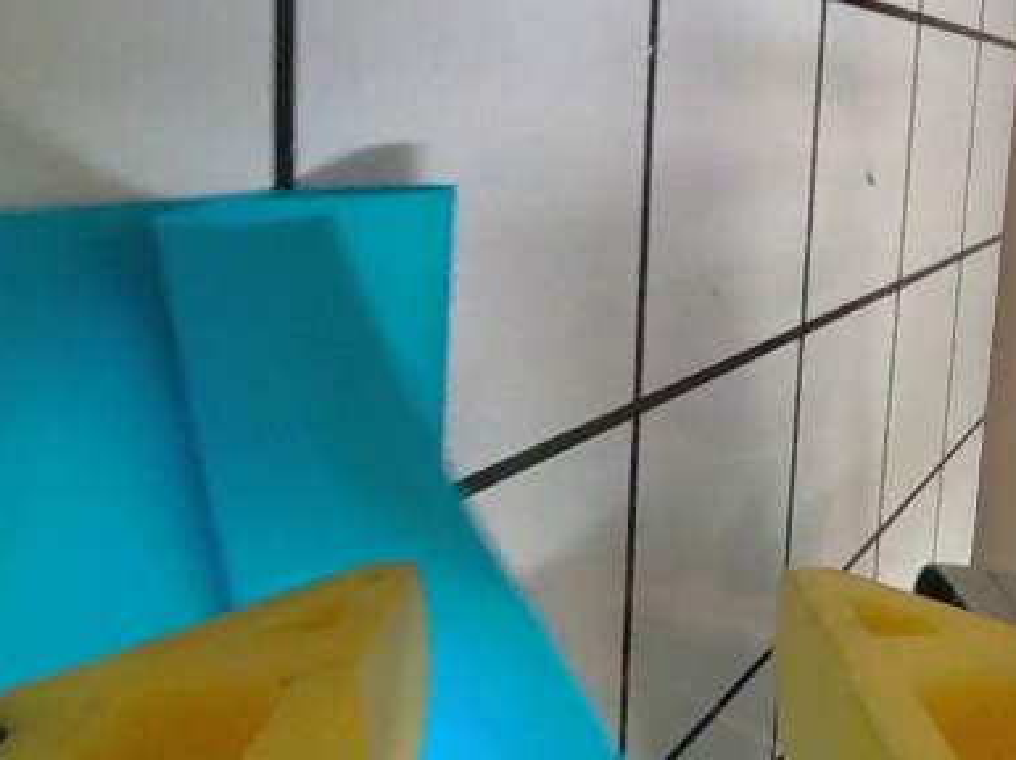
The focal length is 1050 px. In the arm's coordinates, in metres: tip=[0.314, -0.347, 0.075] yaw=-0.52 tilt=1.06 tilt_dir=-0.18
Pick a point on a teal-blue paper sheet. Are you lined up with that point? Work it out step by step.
Teal-blue paper sheet: pixel (48, 436)
Spot straight below the gripper: (139, 472)
Offset right in the picture ≈ -0.010 m
Offset up in the picture ≈ 0.008 m
Picture right, in the arm's axes = (cos(yaw), sin(yaw)) = (cos(-0.52), sin(-0.52)) = (0.868, -0.497)
Picture up, in the arm's axes = (-sin(yaw), cos(yaw)) = (0.497, 0.868)
Move = offset right × picture right + offset up × picture up = -0.010 × (0.868, -0.497) + 0.008 × (0.497, 0.868) = (-0.005, 0.012) m
Target = tip + move = (0.314, -0.347) + (-0.005, 0.012) = (0.309, -0.335) m
Length of the move = √((-0.005)² + 0.012²) = 0.013 m
Lined up (within 0.02 m)? 0.013 < 0.02, so yes
